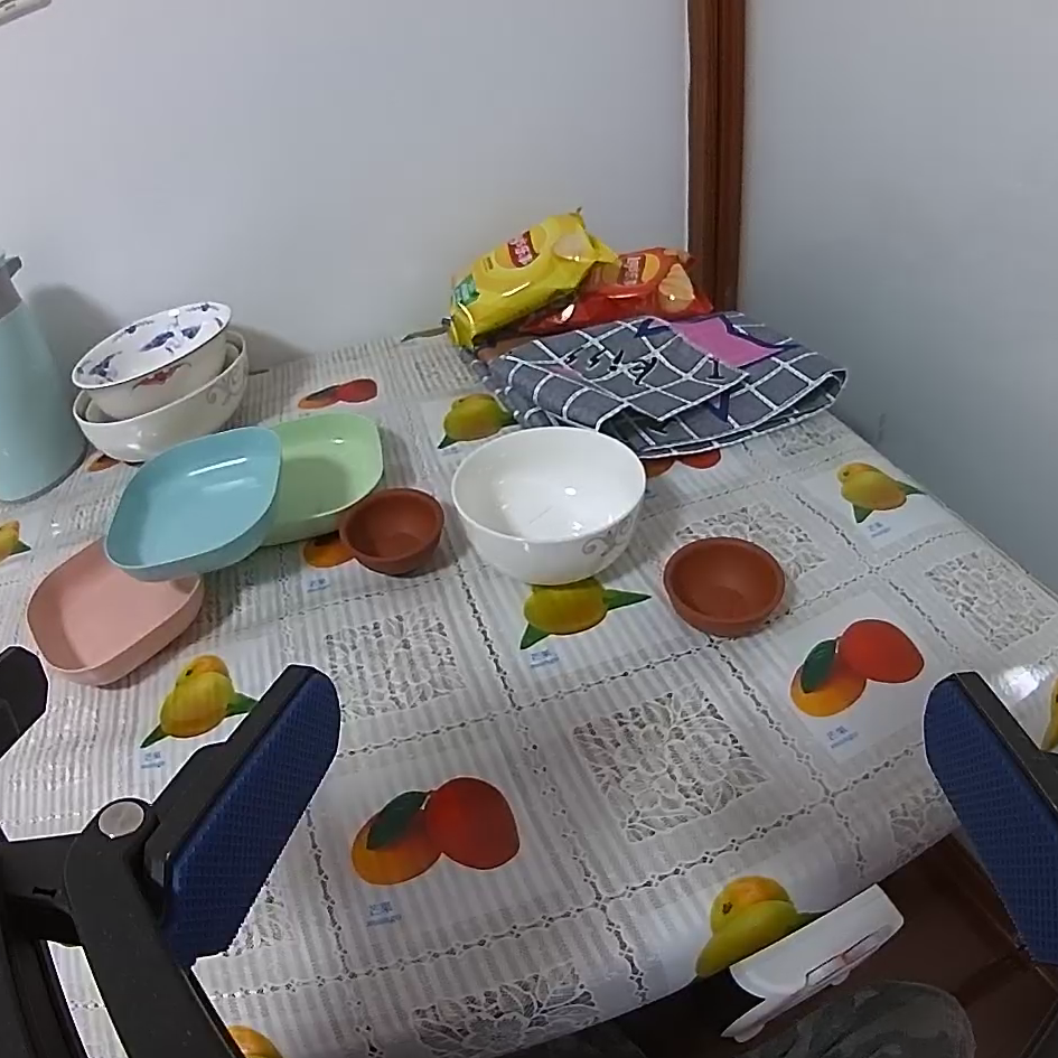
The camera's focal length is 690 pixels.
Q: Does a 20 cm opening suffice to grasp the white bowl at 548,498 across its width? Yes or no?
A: Yes.
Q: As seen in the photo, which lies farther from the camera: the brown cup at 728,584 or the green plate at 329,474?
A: The green plate.
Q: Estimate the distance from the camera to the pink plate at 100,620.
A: 38.0 cm.
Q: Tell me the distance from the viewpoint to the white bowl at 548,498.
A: 47.4 cm.
